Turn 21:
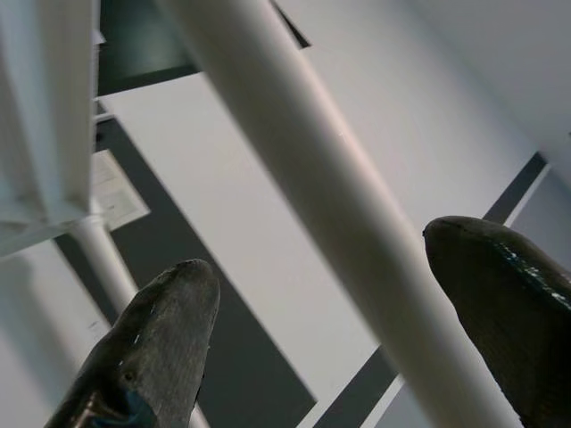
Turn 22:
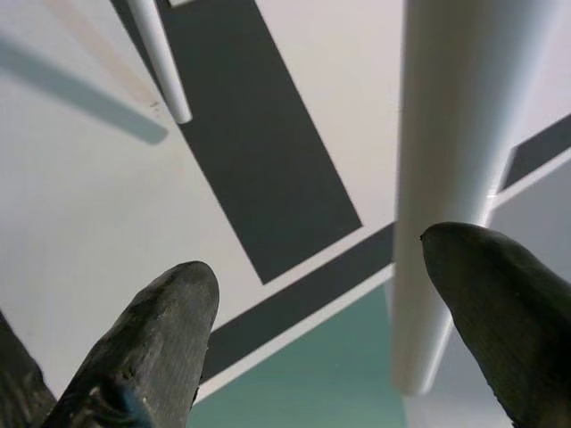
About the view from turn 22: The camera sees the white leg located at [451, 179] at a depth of 11 cm.
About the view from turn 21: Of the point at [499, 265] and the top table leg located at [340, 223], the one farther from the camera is the top table leg located at [340, 223].
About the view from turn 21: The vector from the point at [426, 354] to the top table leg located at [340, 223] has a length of 4 cm.
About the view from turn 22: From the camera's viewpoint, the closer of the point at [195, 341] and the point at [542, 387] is the point at [542, 387].
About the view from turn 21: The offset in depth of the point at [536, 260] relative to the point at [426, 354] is -3 cm.
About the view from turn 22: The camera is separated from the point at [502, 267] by 7 cm.
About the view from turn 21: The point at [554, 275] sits 6 cm from the camera.
